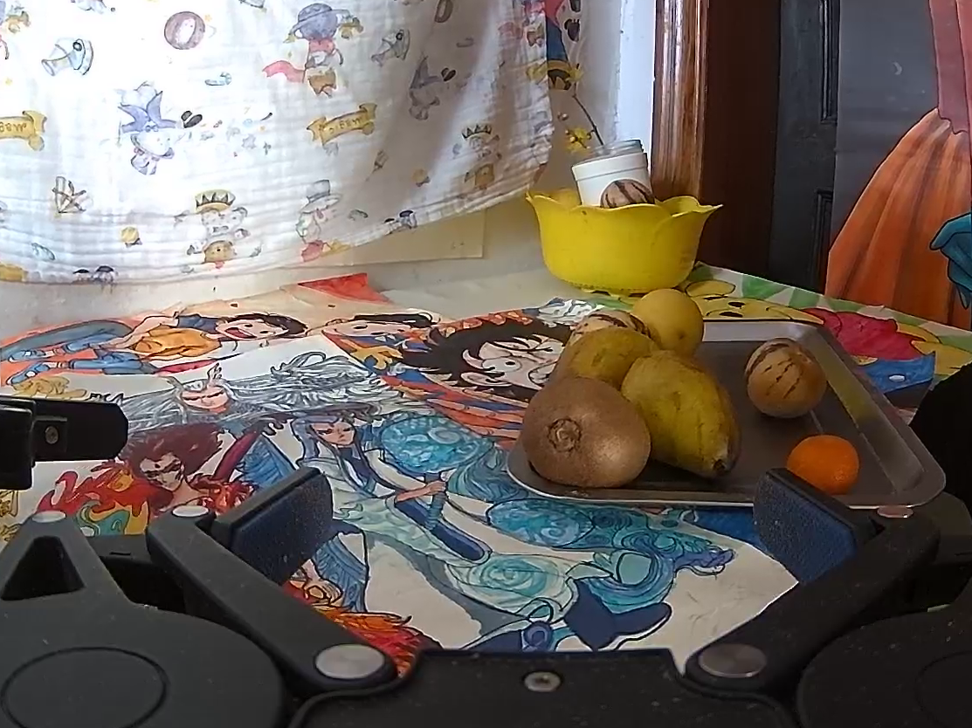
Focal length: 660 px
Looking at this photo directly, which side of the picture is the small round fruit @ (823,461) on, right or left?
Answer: right
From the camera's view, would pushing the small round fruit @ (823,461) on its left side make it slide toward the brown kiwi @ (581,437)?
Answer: no
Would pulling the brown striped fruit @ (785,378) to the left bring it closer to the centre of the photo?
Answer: yes
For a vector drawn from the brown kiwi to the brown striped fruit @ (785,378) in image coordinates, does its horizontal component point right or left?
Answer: right
